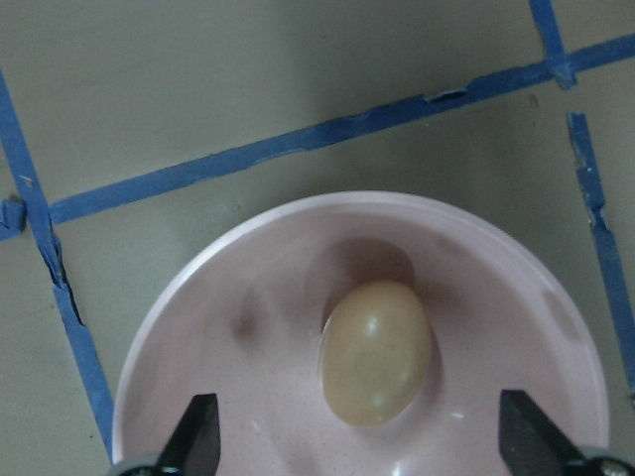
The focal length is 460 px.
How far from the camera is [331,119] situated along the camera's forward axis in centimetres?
20.1

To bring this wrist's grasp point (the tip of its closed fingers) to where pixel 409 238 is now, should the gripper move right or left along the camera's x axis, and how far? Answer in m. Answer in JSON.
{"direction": "right", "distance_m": 0.022}

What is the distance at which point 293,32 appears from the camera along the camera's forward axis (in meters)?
0.20

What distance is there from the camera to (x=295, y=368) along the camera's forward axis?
20.1 centimetres

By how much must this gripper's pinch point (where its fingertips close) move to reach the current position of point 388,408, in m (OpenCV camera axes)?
(0.013, 0.006, 0.014)

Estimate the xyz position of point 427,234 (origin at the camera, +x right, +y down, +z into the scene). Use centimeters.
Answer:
(3.9, -0.2, 16.7)

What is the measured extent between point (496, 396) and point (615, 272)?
3.42 inches

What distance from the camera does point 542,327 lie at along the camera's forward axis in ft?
0.53

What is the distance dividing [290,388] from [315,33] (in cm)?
15.4

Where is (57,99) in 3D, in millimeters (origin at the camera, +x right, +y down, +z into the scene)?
(-111, -59, 194)

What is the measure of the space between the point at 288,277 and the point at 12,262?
12.0cm

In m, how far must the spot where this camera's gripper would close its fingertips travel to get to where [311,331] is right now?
0.05

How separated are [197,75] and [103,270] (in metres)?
0.09

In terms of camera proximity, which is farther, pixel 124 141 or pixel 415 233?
pixel 124 141

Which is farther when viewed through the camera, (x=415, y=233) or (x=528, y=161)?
(x=528, y=161)

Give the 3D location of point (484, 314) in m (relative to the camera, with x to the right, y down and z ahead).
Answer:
(0.064, 0.029, 0.179)

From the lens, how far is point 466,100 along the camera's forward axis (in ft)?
0.67

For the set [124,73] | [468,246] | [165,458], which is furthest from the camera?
[124,73]

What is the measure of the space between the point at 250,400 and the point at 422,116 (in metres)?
0.14

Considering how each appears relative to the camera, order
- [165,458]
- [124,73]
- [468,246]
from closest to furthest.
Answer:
[165,458]
[468,246]
[124,73]

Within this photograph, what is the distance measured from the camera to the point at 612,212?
0.21m

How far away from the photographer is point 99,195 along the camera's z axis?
19.8 centimetres

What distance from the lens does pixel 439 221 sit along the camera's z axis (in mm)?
153

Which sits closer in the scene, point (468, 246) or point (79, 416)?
point (468, 246)

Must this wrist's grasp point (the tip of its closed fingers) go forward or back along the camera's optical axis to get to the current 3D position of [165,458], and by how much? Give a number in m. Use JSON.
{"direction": "back", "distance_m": 0.048}

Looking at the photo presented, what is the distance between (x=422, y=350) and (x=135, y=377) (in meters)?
0.10

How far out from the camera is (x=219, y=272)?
0.17m
